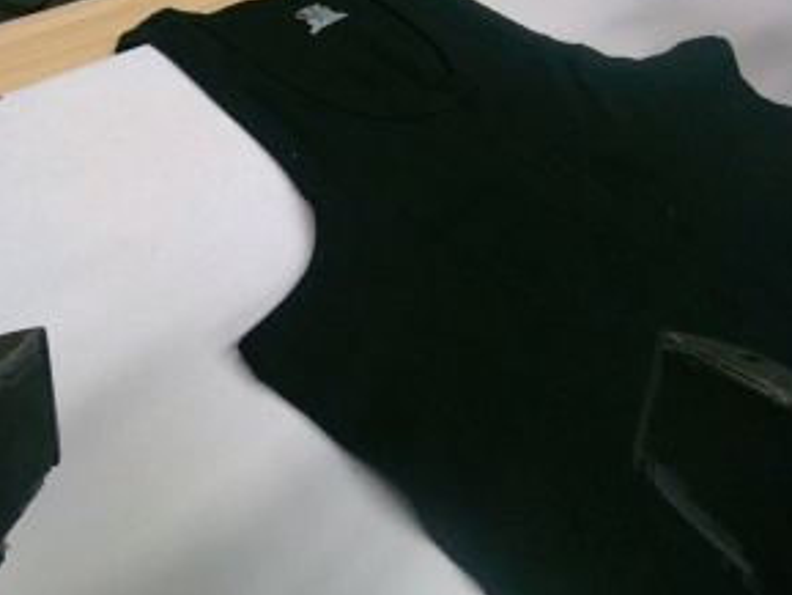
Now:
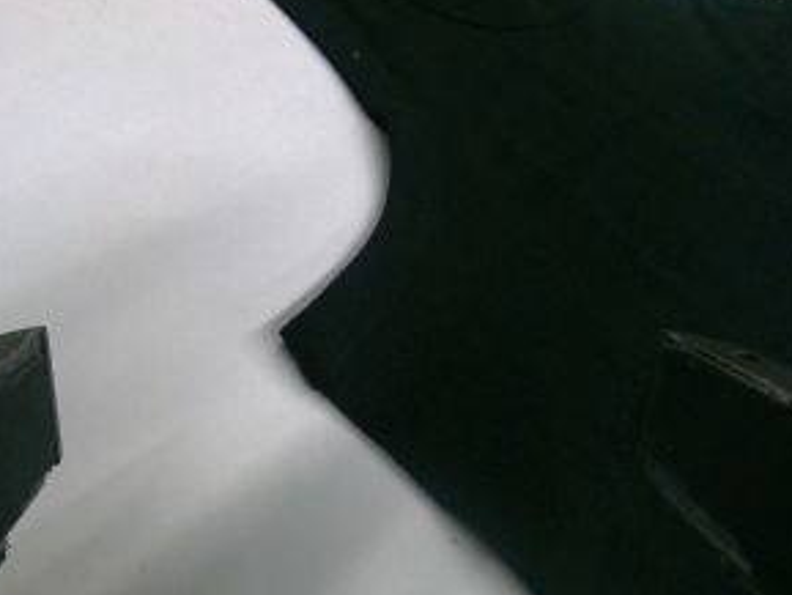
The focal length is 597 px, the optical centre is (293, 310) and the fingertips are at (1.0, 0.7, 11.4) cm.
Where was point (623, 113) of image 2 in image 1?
[501, 172]
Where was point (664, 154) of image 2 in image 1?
[532, 199]
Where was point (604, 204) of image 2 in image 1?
[478, 242]
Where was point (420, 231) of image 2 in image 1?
[335, 274]
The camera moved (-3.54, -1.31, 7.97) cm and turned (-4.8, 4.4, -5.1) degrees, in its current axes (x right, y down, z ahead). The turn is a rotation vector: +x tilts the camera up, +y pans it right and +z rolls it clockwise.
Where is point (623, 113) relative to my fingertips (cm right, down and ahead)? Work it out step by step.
Same point in image 1: (501, 172)
Lens distortion: small
With the camera's turn undone = (501, 172) rotated by (4.8, -4.4, 5.1) degrees = (468, 139)
Shift in x = 468 - 623 = -155 px
Pixels from centre = 468 - 293 = 175 px
Depth = (focal length · move right - pixels from centre · move ahead) / shift = (597 · (-3.54) - 175 · 7.97) / (-155) = (-2113.38 - 1394.75) / (-155) = -3508.13 / (-155) = 22.6 cm
Right of the camera = (x - centre x) · depth / focal length = (623 - 293) · 22.6 / 597 = 12.5 cm
Down from the camera = (y - centre y) · depth / focal length = (113 - 310) · 22.6 / 597 = -7.5 cm
From the fingertips = (right, down, depth) - fingertips = (12.5, -7.5, 22.6) - (1.0, 0.7, 11.4) = (11.5, -8.2, 11.2) cm
Would the fingertips close on that exact spot? no
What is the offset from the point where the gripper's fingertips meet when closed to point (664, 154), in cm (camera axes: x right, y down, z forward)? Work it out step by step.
Same point in image 1: (532, 199)
Lens distortion: small
With the camera's turn undone = (532, 199) rotated by (4.8, -4.4, 5.1) degrees = (495, 170)
Shift in x = 495 - 664 = -169 px
Pixels from centre = 495 - 293 = 202 px
Depth = (focal length · move right - pixels from centre · move ahead) / shift = (597 · (-3.54) - 202 · 7.97) / (-169) = (-2113.38 - 1609.94) / (-169) = -3723.32 / (-169) = 22.0 cm
Right of the camera = (x - centre x) · depth / focal length = (664 - 293) · 22.0 / 597 = 13.7 cm
Down from the camera = (y - centre y) · depth / focal length = (154 - 310) · 22.0 / 597 = -5.7 cm
From the fingertips = (right, down, depth) - fingertips = (13.7, -5.7, 22.0) - (1.0, 0.7, 11.4) = (12.7, -6.4, 10.6) cm
Would the fingertips close on that exact spot? no
